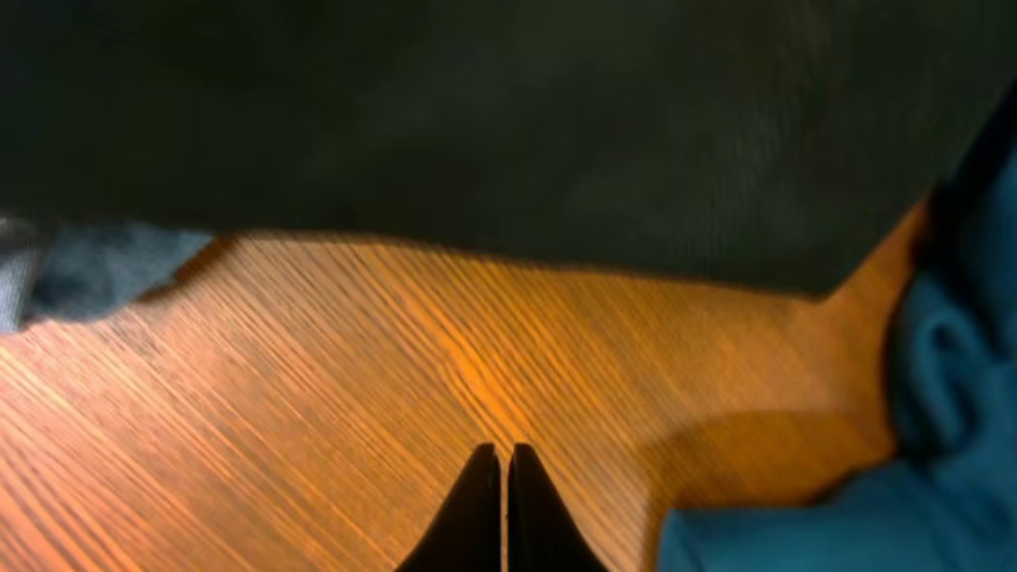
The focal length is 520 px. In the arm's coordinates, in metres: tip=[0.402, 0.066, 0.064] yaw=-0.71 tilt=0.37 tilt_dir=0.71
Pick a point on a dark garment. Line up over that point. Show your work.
Dark garment: pixel (687, 137)
Spot straight below the gripper: (493, 368)
Offset right in the picture ≈ 0.035 m
Offset up in the picture ≈ 0.062 m
Picture right, in the arm's axes = (cos(yaw), sin(yaw)) = (cos(-0.71), sin(-0.71)) = (0.758, -0.652)
Picture up, in the arm's axes = (-sin(yaw), cos(yaw)) = (0.652, 0.758)
Move = offset right * picture right + offset up * picture up = 0.035 * (0.758, -0.652) + 0.062 * (0.652, 0.758) = (0.067, 0.024) m
Target = tip + move = (0.402, 0.066) + (0.067, 0.024) = (0.469, 0.090) m
Length of the move = sqrt(0.067^2 + 0.024^2) = 0.071 m
Already lined up (within 0.02 m)? 0.071 >= 0.02, so no
